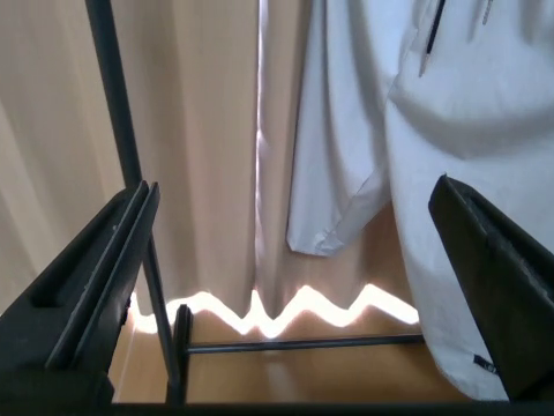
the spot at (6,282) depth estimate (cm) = 84.8
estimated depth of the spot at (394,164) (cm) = 48.5
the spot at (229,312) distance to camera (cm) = 91.0
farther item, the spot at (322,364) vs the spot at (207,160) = spot at (322,364)
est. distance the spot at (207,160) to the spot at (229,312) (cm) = 41.1
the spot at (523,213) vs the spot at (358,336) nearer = spot at (523,213)
